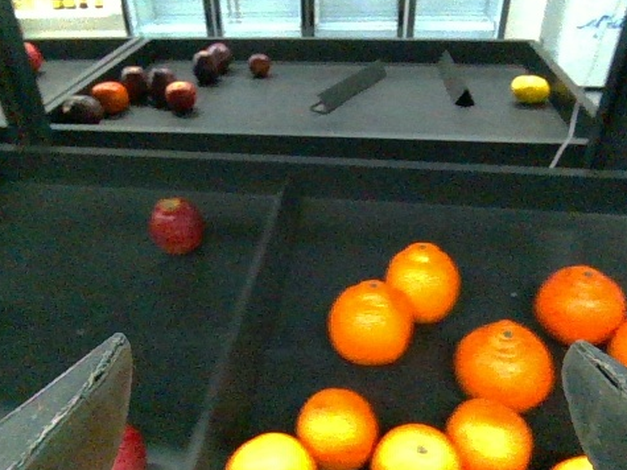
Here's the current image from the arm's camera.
| deeper of pixel (359, 342) and pixel (363, 424) | Pixel (359, 342). |
| deeper of pixel (320, 432) and pixel (434, 306) | Pixel (434, 306). |
| deeper of pixel (333, 421) and pixel (353, 316) | Pixel (353, 316). |
| pixel (437, 320) to pixel (353, 316) dist | 13.1 centimetres. |
| pixel (359, 342) to pixel (333, 421) dist | 11.1 centimetres. |
| pixel (437, 320) range from camera | 65.8 centimetres. |
